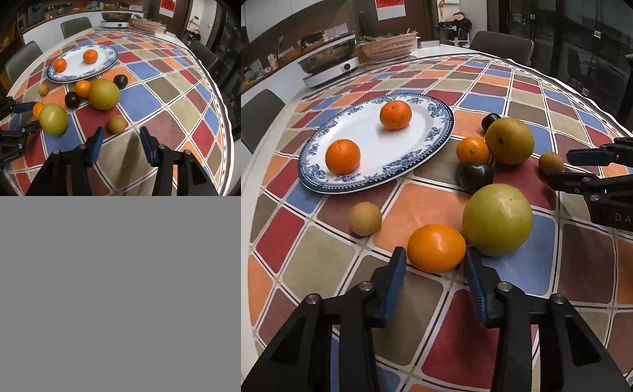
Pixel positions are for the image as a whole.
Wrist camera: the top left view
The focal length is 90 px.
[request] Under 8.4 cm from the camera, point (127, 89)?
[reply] Nope.
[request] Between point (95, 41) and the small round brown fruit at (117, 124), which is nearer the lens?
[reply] The small round brown fruit at (117, 124).
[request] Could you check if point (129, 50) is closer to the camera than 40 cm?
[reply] Yep.
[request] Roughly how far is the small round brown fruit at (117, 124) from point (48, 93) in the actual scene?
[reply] 17.5 cm.
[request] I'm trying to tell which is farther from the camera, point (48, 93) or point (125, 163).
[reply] Point (48, 93).
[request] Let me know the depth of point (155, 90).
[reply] 18.6 cm.
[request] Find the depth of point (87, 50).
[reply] 20.3 cm.
